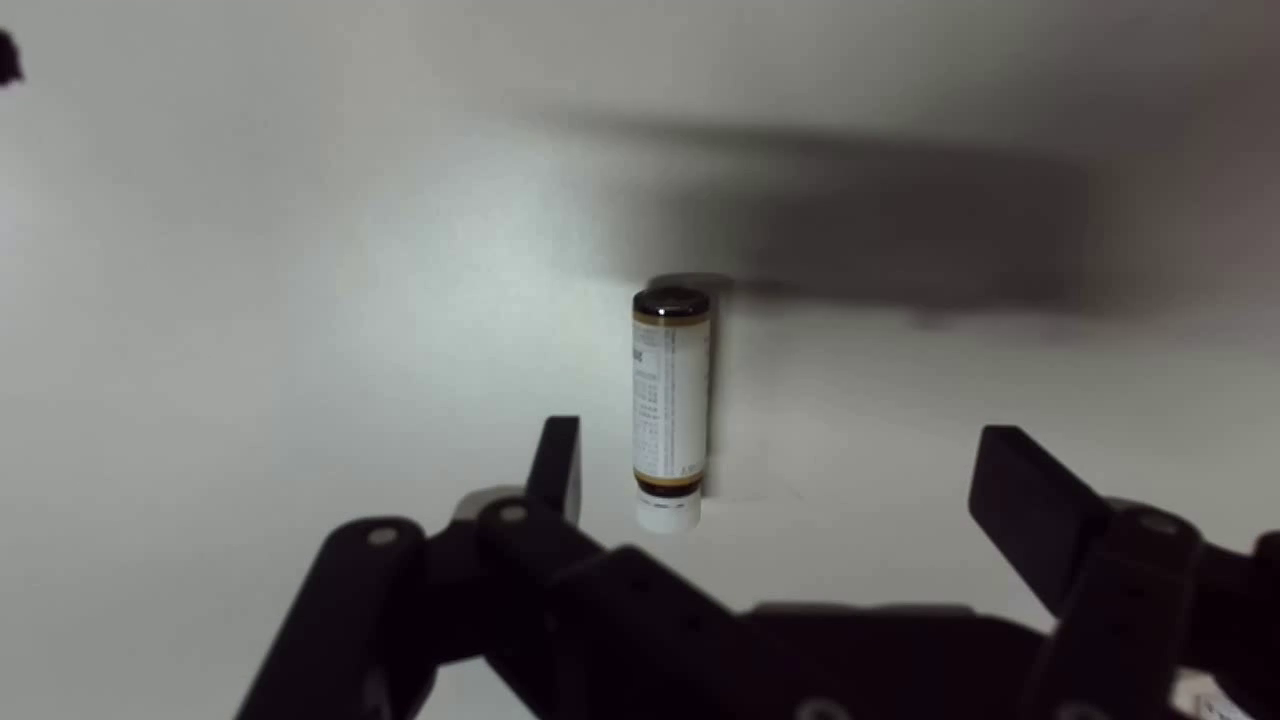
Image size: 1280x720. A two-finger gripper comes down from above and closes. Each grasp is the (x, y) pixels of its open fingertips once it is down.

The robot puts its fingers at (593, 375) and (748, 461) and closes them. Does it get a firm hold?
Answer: Yes

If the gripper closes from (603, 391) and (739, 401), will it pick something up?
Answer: Yes

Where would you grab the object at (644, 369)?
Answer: [[602, 406], [738, 414]]

